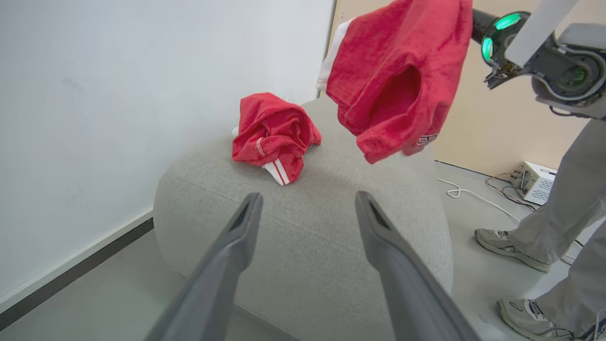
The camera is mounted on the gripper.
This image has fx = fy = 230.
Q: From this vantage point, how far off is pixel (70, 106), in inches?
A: 16.7
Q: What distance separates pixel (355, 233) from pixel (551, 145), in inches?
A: 62.9
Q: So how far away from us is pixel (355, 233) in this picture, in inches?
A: 13.7
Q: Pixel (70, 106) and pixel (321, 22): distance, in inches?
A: 51.6
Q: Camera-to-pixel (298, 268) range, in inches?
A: 13.7
